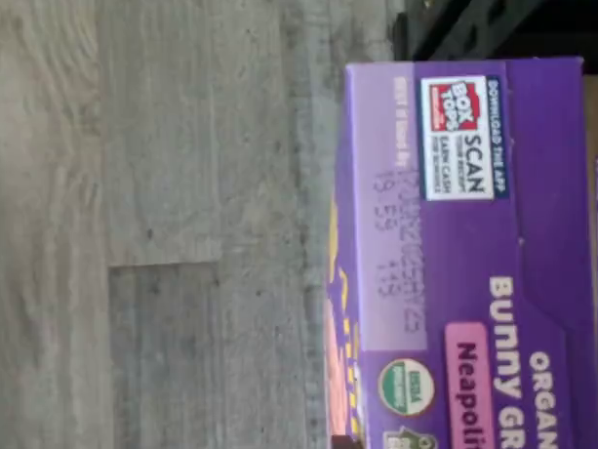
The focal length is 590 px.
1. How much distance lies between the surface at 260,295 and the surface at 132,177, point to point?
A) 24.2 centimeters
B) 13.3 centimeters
B) 13.3 centimeters
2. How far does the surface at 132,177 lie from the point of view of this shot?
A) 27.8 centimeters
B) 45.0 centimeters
B) 45.0 centimeters
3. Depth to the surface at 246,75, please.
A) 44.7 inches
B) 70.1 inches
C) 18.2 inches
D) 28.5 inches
C) 18.2 inches
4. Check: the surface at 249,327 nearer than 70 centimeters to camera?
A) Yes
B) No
A) Yes
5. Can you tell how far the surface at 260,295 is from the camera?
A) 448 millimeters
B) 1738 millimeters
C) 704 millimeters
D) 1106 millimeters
A) 448 millimeters
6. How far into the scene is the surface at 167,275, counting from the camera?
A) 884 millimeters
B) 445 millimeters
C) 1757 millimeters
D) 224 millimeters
B) 445 millimeters
